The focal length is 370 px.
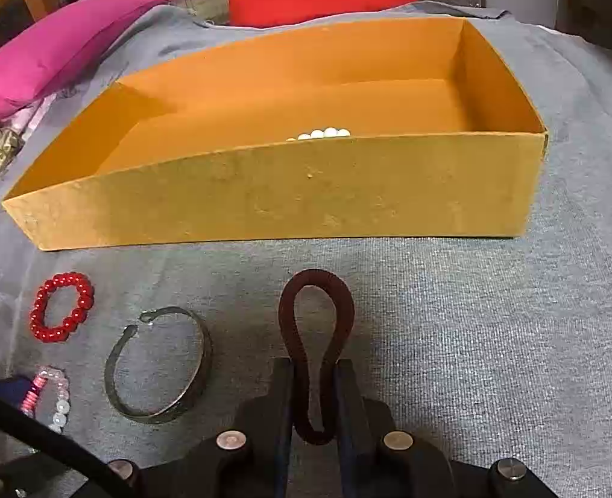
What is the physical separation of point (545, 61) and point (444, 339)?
13.40 inches

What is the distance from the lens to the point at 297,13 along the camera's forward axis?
633 millimetres

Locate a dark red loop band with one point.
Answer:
(315, 318)

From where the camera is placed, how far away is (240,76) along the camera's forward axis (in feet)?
1.089

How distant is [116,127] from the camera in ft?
1.179

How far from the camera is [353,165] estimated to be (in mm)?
156

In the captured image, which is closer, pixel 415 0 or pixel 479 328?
pixel 479 328

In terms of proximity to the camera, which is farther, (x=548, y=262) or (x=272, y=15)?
(x=272, y=15)

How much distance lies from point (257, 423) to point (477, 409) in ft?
0.294

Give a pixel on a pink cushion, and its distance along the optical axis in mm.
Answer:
(56, 49), 432 mm

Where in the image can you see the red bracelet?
(62, 306)

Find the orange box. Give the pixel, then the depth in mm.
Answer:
(303, 191), 173 mm

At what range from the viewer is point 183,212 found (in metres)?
0.199

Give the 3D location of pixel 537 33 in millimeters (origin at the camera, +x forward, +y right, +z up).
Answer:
(365, 308, 296)

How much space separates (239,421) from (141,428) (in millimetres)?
93

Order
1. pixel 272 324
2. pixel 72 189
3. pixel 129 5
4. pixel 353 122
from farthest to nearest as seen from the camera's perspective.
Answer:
pixel 129 5
pixel 353 122
pixel 72 189
pixel 272 324

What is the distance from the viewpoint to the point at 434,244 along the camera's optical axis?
7.11 inches

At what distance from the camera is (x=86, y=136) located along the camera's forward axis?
319 millimetres

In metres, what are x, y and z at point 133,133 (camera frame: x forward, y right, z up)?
(0.374, -0.194, 0.133)

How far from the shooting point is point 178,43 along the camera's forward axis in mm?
540

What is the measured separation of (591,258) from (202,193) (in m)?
0.208
